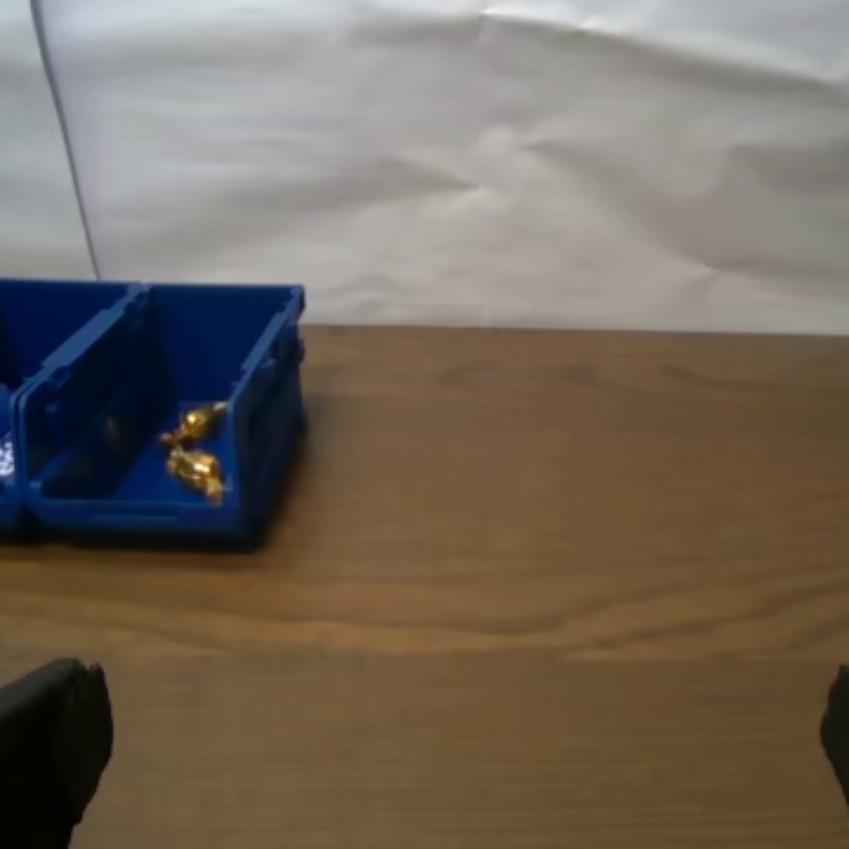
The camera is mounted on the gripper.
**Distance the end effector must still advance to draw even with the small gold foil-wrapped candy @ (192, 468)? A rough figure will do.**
approx. 28 centimetres

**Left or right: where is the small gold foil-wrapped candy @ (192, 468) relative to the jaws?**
left

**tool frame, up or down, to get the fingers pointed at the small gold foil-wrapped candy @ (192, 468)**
down

